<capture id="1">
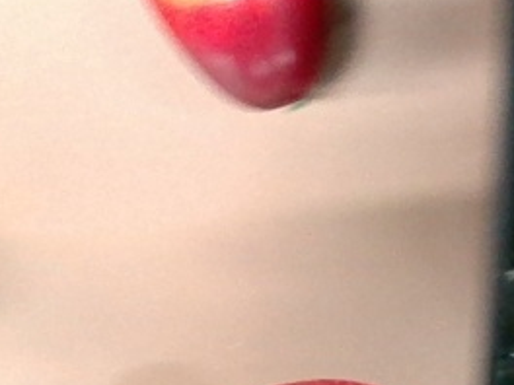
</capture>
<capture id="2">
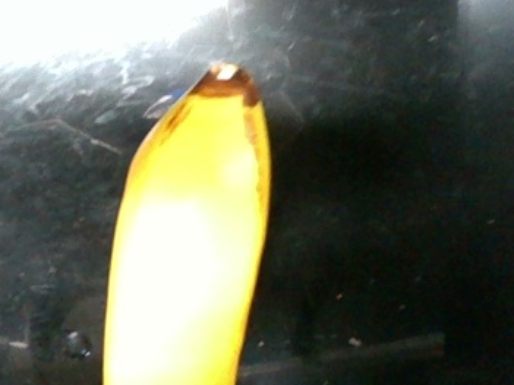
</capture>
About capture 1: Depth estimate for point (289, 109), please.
Its depth is about 32.6 centimeters.
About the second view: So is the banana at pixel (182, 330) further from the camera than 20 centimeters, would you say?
no
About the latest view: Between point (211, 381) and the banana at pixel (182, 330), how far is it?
~1.7 centimeters
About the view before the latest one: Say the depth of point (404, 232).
Depth: 33.3 centimeters.
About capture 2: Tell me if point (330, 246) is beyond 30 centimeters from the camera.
no
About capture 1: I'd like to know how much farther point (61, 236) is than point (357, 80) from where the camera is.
7.7 centimeters, approximately.
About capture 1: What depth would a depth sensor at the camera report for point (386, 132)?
The depth is 31.7 centimeters.
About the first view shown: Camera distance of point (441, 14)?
It's roughly 29.1 centimeters from the lens.
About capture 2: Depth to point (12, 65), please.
Point (12, 65) sits about 14.7 centimeters away.
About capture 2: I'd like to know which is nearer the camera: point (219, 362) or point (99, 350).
Point (219, 362) is closest.
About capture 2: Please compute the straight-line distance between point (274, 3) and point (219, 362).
It comes to 9.3 centimeters.
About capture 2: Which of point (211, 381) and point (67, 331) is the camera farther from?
Point (67, 331), I'd say.
